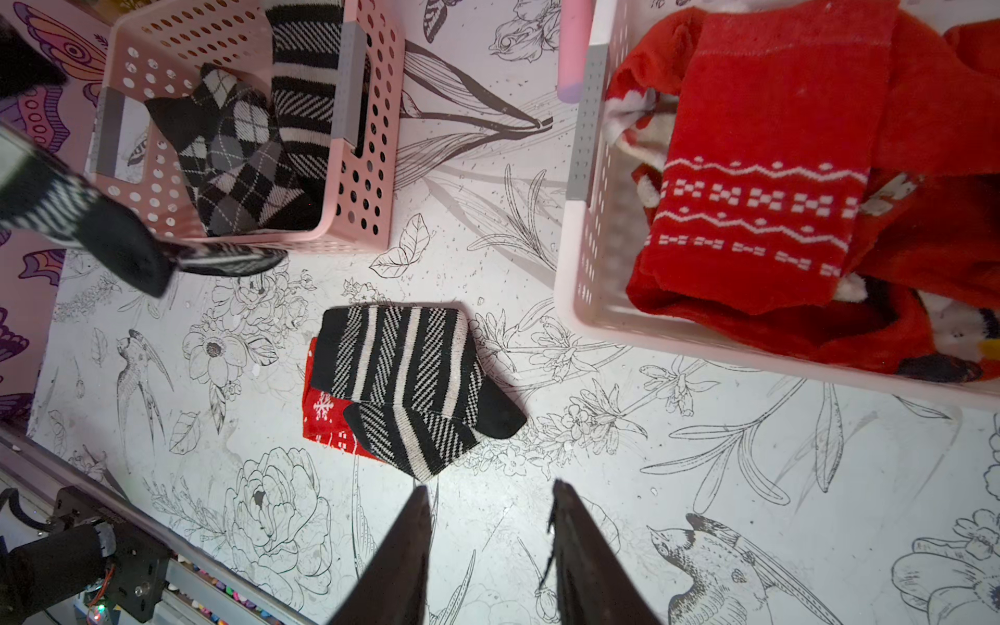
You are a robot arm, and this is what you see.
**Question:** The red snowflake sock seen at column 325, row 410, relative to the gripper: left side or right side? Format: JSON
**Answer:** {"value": "left"}

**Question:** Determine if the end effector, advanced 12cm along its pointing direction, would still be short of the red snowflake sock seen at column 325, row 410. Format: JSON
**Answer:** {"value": true}

